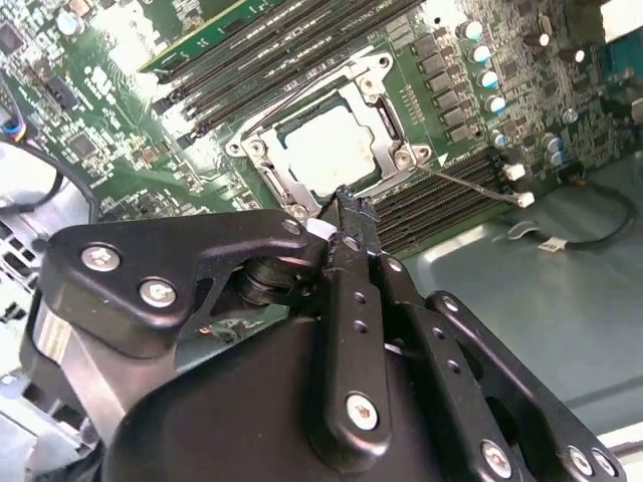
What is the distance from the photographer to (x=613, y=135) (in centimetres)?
23.0

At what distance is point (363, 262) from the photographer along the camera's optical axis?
0.118 meters

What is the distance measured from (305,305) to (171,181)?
0.542 feet

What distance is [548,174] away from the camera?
0.242m

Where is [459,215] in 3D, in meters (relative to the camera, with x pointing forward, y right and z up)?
(0.252, 0.088, 0.015)

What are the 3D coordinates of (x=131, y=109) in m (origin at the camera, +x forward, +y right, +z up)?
(0.216, -0.103, 0.071)

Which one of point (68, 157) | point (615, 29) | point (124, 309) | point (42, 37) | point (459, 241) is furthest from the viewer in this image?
point (459, 241)

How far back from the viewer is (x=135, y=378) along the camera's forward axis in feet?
0.214

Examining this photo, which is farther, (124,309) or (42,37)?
(42,37)

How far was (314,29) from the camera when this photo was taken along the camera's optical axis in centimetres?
19.7

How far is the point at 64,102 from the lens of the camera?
21.3cm

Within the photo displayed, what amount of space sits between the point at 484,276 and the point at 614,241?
6.4cm

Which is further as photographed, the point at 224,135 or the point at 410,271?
the point at 410,271

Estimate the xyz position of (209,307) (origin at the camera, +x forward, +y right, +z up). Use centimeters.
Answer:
(9.5, -2.6, -1.6)

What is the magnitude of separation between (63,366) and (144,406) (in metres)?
0.025

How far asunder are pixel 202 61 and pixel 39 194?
5.63 inches

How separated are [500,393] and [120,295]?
0.088 m

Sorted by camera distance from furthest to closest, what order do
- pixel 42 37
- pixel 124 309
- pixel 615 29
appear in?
pixel 42 37 > pixel 615 29 > pixel 124 309

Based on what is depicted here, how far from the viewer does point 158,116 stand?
21.8cm

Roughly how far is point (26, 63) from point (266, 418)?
0.233m

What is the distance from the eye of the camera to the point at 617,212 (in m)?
0.208

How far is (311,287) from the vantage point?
11.4 cm

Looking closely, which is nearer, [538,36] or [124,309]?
[124,309]
